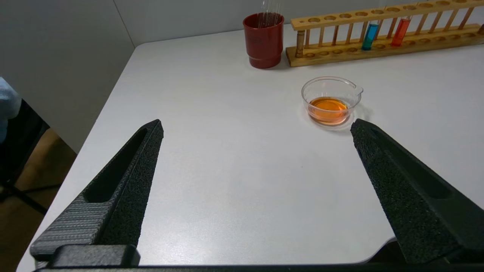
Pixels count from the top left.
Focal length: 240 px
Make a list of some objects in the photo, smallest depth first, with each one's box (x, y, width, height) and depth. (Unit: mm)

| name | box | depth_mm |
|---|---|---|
| orange liquid | [308, 97, 39, 28] | 364 |
| clear glass dish | [301, 76, 62, 50] | 408 |
| test tube | [361, 21, 18, 30] | 464 |
| test tube | [391, 16, 20, 31] | 467 |
| dark red cup | [243, 14, 41, 54] | 476 |
| wooden test tube rack | [286, 0, 198, 67] | 552 |
| black chair | [0, 100, 49, 115] | 994 |

